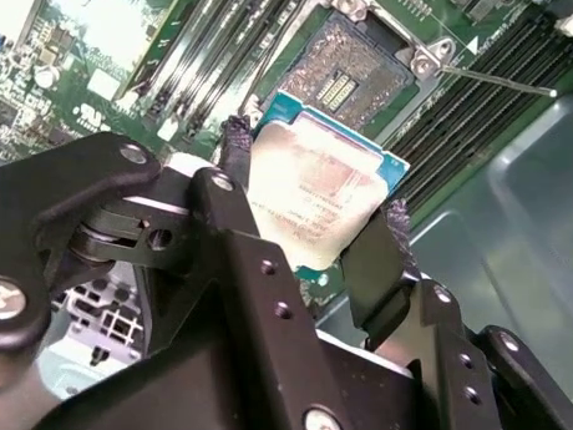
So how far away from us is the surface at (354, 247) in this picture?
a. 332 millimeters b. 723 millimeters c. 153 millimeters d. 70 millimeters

c.

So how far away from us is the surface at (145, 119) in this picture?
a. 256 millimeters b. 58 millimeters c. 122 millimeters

a.

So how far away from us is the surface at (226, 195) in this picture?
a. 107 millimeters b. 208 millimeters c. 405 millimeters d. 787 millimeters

a.

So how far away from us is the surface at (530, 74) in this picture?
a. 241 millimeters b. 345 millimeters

a.

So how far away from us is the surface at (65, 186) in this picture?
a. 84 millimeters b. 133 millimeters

a.

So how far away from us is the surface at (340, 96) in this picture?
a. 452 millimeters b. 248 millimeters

b.

